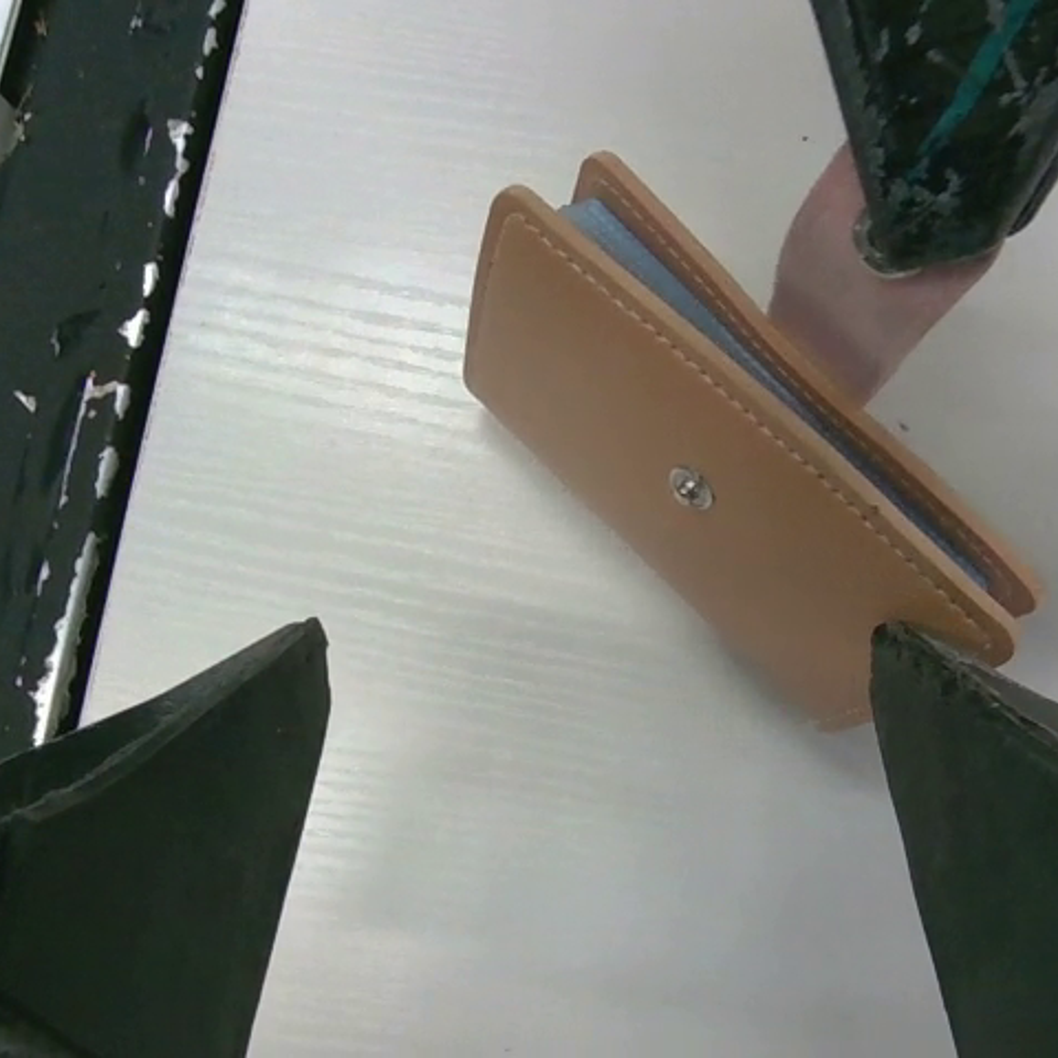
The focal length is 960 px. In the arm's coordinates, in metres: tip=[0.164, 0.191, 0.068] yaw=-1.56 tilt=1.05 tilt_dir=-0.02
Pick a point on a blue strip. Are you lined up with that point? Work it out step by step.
Blue strip: at (770, 371)
Going straight down, the gripper lands at: (583, 654)
Offset right in the image ~ 0.024 m
Offset up in the image ~ 0.038 m
Image right, in the arm's axes = (cos(yaw), sin(yaw)) = (cos(-1.56), sin(-1.56)) = (0.011, -1.000)
Image up, in the arm's axes = (-sin(yaw), cos(yaw)) = (1.000, 0.011)
Move = offset right * image right + offset up * image up = 0.024 * (0.011, -1.000) + 0.038 * (1.000, 0.011) = (0.038, -0.024) m
Target = tip + move = (0.164, 0.191) + (0.038, -0.024) = (0.202, 0.167) m
Length of the move = sqrt(0.038**2 + (-0.024)**2) = 0.045 m
Lined up (within 0.02 m)? 0.045 >= 0.02, so no
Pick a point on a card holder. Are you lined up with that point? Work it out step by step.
Card holder: at (702, 492)
Going straight down, the gripper lands at: (583, 654)
Offset right in the image ~ 0.017 m
Offset up in the image ~ 0.024 m
Image right, in the arm's axes = (cos(yaw), sin(yaw)) = (cos(-1.56), sin(-1.56)) = (0.011, -1.000)
Image up, in the arm's axes = (-sin(yaw), cos(yaw)) = (1.000, 0.011)
Move = offset right * image right + offset up * image up = 0.017 * (0.011, -1.000) + 0.024 * (1.000, 0.011) = (0.024, -0.017) m
Target = tip + move = (0.164, 0.191) + (0.024, -0.017) = (0.188, 0.174) m
Length of the move = sqrt(0.024**2 + (-0.017)**2) = 0.029 m
Lined up (within 0.02 m)? 0.029 >= 0.02, so no
